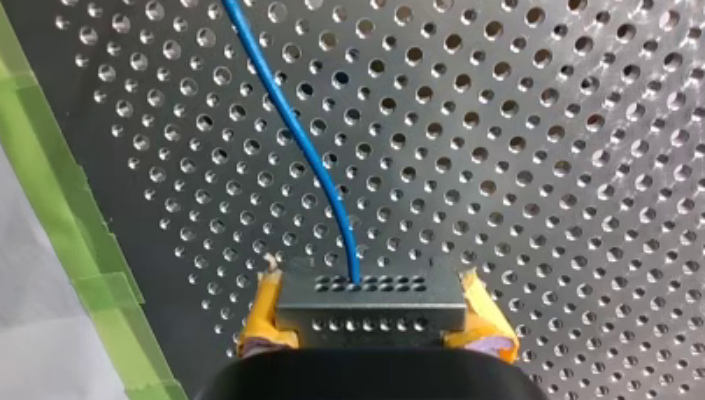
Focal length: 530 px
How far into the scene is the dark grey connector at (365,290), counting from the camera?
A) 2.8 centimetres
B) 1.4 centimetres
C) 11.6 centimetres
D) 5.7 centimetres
C
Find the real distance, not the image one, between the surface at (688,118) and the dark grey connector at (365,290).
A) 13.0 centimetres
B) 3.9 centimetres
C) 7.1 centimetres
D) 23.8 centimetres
D
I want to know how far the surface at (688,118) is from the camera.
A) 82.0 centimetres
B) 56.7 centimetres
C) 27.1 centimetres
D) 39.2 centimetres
C
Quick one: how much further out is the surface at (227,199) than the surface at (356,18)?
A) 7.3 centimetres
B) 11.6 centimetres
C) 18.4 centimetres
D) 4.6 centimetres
D
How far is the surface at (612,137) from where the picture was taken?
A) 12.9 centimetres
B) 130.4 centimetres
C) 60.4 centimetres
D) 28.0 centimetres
D
